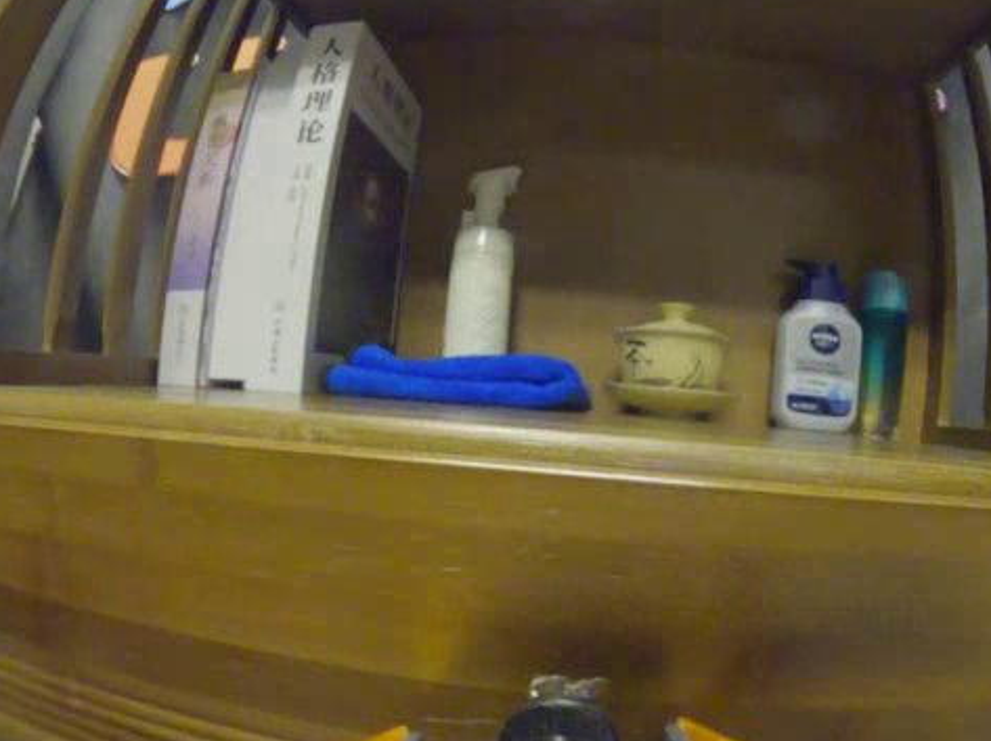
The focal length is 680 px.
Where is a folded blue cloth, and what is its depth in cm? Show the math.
Location: (459, 382)
Edges: (332, 370), (583, 384)
Span in the image = √((583 − 332)² + (384 − 370)²) = 251 px
Actual span ≈ 13.6 cm
Distance = focal length × actual span ÷ span in the image = 680 × 13.6 ÷ 251 = 36.8 cm
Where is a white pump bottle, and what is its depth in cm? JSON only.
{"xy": [816, 352], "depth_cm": 44.6}
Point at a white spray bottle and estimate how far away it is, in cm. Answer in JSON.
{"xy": [482, 271], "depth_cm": 44.7}
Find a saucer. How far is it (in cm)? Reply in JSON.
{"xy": [667, 398], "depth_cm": 41.5}
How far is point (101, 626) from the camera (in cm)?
15.2
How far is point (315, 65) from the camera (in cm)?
32.0
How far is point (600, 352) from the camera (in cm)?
49.5
